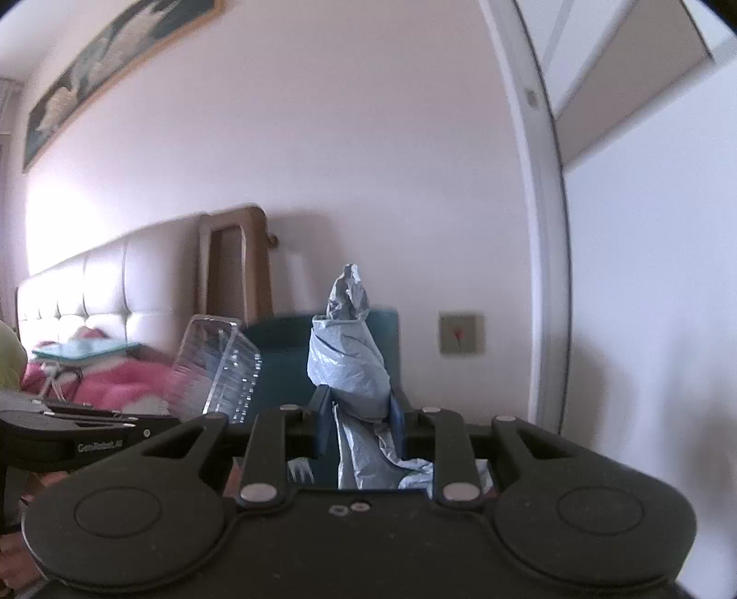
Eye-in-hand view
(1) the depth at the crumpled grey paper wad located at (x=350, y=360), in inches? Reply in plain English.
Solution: The crumpled grey paper wad located at (x=350, y=360) has a depth from the camera of 5.1 inches.
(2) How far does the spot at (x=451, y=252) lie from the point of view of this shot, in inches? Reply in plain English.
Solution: The camera is separated from the spot at (x=451, y=252) by 26.7 inches.
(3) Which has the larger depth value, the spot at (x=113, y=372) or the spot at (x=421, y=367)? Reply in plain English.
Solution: Given the spot at (x=113, y=372) and the spot at (x=421, y=367), the farther one from the lens is the spot at (x=421, y=367).
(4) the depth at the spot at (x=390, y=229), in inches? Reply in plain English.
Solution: From the look of it, the spot at (x=390, y=229) is 27.9 inches from the camera.
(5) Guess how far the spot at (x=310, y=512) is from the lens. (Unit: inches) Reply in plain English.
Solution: The spot at (x=310, y=512) sits 2.0 inches from the camera.
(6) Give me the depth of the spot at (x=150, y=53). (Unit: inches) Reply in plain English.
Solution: The distance between the camera and the spot at (x=150, y=53) comes out to 31.3 inches.
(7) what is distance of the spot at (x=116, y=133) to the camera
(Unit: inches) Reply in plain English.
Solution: The distance between the lens and the spot at (x=116, y=133) is 34.9 inches.
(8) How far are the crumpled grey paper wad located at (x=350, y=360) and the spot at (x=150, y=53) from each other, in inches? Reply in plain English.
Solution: distance from the crumpled grey paper wad located at (x=350, y=360) to the spot at (x=150, y=53) is roughly 53.6 inches
